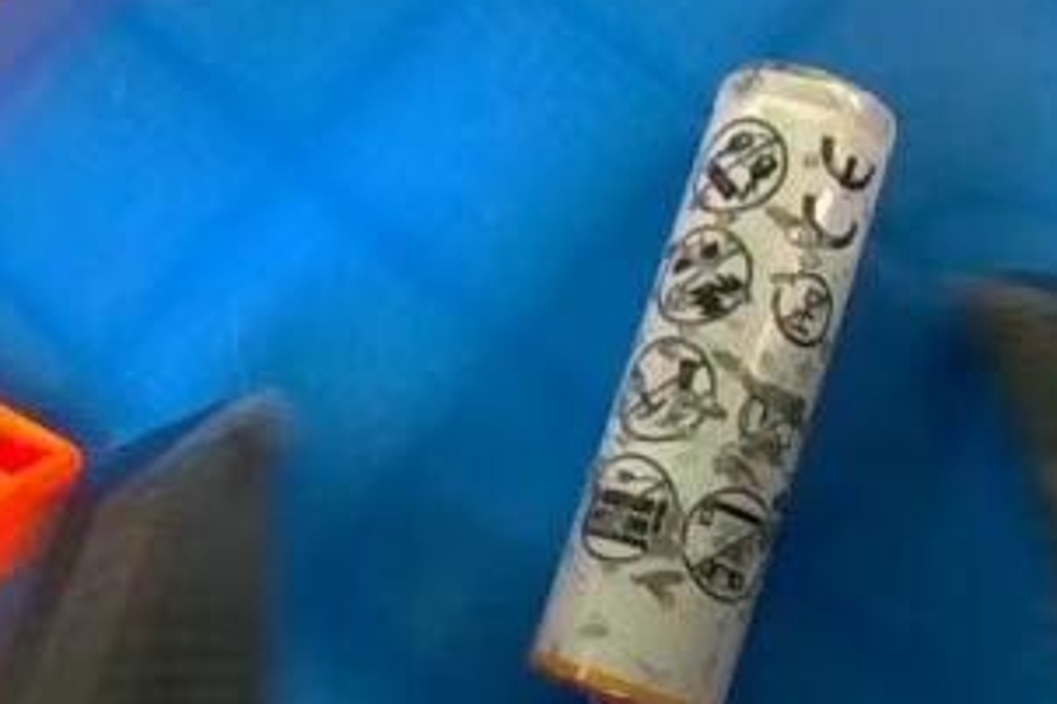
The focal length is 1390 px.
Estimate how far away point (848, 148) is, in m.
0.103
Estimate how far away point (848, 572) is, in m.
0.104
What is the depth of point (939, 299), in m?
0.109
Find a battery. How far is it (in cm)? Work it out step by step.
Position in the image: (666, 544)
Endpoints: (629, 364), (806, 421)
Size in pixels = sqrt((806 - 629)^2 + (421 - 364)^2) = 186 px
Real size ≈ 1.3 cm
Distance = focal length * real size / size in pixels = 1390 * 1.3 / 186 = 9.7 cm
